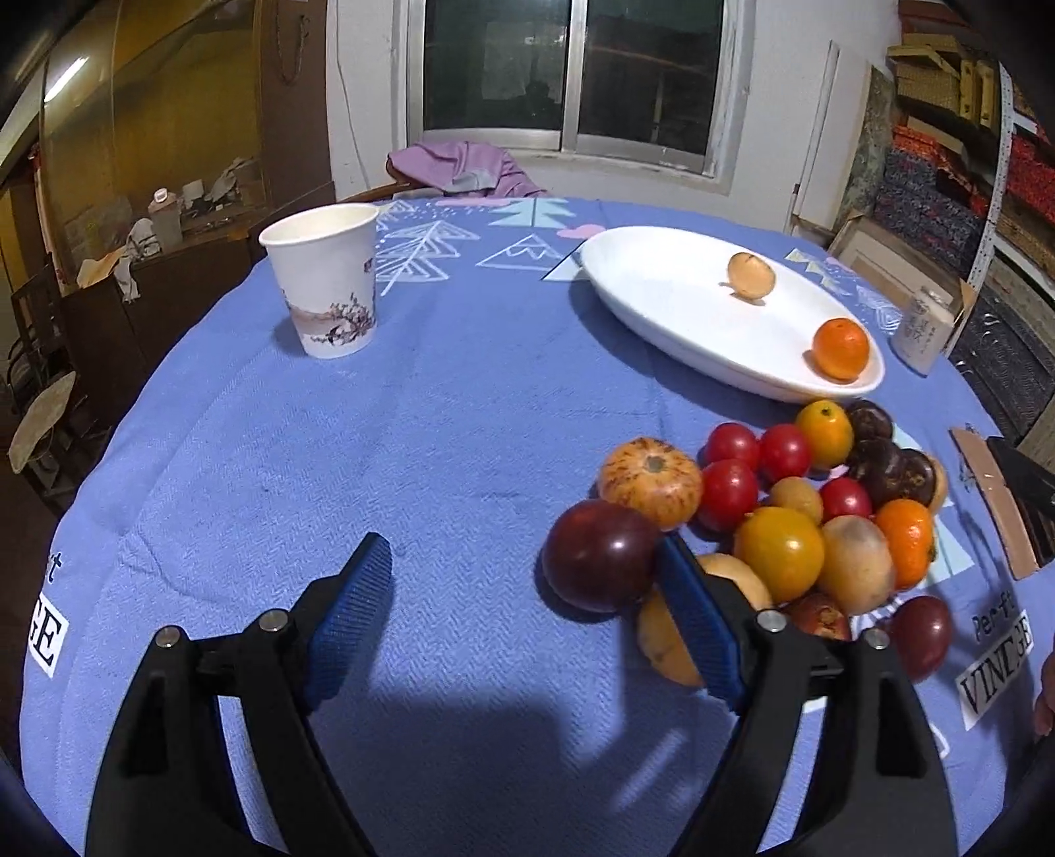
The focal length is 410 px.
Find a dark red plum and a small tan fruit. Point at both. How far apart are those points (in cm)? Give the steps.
Dark red plum: pixel (601, 554), depth ~ 11.4 cm
Small tan fruit: pixel (749, 275), depth ~ 27.7 cm
Gap in the image plane ~ 23.3 cm
Depth gap = 27.7 - 11.4 = 16.3 cm
Distance = sqrt(gap in the image plane**2 + depth gap**2) = sqrt(23.3**2 + 16.3**2) = 28.4 cm
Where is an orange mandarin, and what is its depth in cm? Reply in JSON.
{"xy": [839, 349], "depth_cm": 21.0}
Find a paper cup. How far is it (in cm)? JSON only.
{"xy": [327, 289], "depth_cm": 19.5}
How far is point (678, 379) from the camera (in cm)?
22.7
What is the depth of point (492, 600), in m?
0.13
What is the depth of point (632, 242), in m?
0.32
